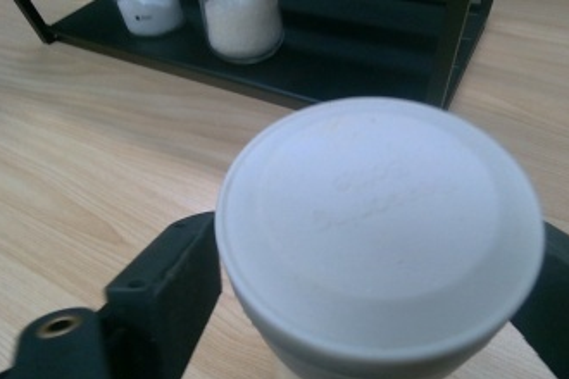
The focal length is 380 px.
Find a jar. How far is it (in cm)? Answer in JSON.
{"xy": [242, 21], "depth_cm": 28.0}
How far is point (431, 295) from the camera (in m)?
0.062
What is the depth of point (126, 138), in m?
0.279
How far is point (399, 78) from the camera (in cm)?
29.8
